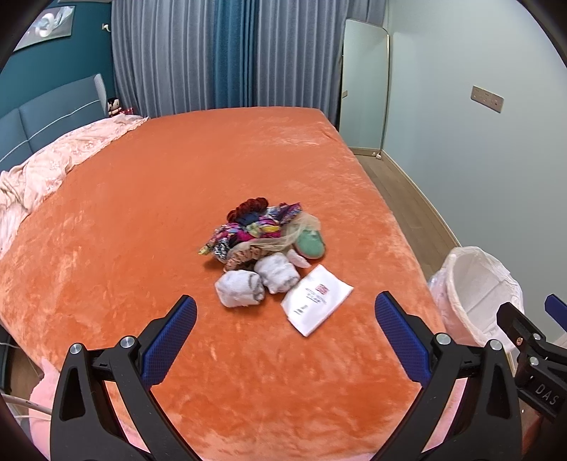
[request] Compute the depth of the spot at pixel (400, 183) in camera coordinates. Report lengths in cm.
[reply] Roughly 163.4 centimeters.
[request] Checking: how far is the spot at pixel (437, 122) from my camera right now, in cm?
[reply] About 110.6 centimeters.
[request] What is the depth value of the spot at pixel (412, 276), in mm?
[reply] About 347 millimeters from the camera.
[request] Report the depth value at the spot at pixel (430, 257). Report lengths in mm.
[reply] That's 1031 millimeters.
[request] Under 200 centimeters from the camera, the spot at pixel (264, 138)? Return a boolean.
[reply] True
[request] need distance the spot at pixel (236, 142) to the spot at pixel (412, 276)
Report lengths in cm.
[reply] Roughly 77.9 centimeters in a straight line.
